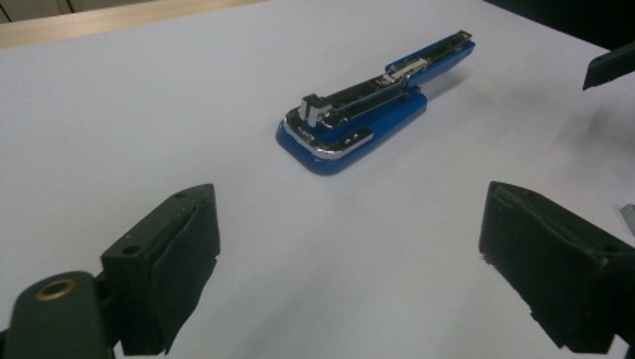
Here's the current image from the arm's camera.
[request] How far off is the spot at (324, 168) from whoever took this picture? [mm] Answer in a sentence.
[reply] The depth of the spot at (324, 168) is 215 millimeters.
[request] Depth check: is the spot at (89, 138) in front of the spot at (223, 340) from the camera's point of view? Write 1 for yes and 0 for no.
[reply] 0
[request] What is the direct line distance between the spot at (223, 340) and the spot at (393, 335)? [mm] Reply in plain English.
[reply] Straight-line distance, the spot at (223, 340) to the spot at (393, 335): 79 millimeters.
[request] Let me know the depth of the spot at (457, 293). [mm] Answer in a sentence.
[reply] In camera coordinates, the spot at (457, 293) has a depth of 175 millimeters.
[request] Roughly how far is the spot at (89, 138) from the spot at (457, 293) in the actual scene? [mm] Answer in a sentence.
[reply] The actual distance between the spot at (89, 138) and the spot at (457, 293) is close to 247 millimeters.
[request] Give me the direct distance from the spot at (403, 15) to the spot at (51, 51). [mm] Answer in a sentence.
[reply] As the crow flies, the spot at (403, 15) to the spot at (51, 51) is 387 millimeters.
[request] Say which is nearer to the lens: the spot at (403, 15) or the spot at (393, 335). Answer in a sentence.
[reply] Between the spot at (403, 15) and the spot at (393, 335), the one that comes first in depth is the spot at (393, 335).
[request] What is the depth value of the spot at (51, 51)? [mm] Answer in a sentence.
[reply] The spot at (51, 51) appears at a camera distance of 273 millimeters.
